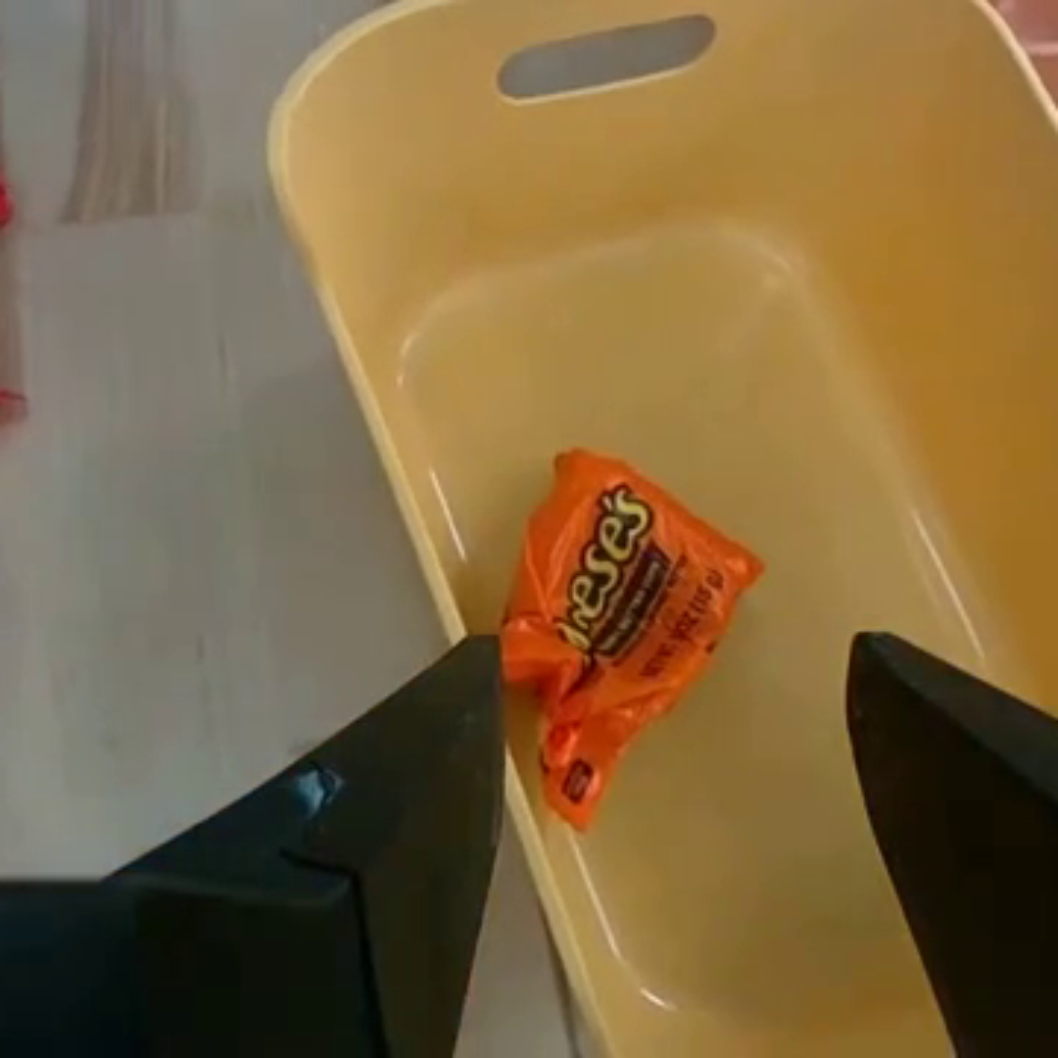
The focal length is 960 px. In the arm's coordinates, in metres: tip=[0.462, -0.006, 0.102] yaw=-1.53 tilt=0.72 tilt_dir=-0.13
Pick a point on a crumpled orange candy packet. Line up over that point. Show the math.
Crumpled orange candy packet: pixel (624, 603)
Where the gripper would land: (608, 759)
Error right in the image ≈ 0.003 m
Error up in the image ≈ 0.033 m
Image right, in the arm's axes = (cos(yaw), sin(yaw)) = (cos(-1.53), sin(-1.53)) = (0.041, -0.999)
Image up, in the arm's axes = (-sin(yaw), cos(yaw)) = (0.999, 0.041)
Move = error right * image right + error up * image up = 0.003 * (0.041, -0.999) + 0.033 * (0.999, 0.041) = (0.033, -0.002) m
Target = tip + move = (0.462, -0.006) + (0.033, -0.002) = (0.495, -0.008) m
Length of the move = sqrt(0.033^2 + (-0.002)^2) = 0.033 m
Already lined up (within 0.02 m)? 0.033 >= 0.02, so no
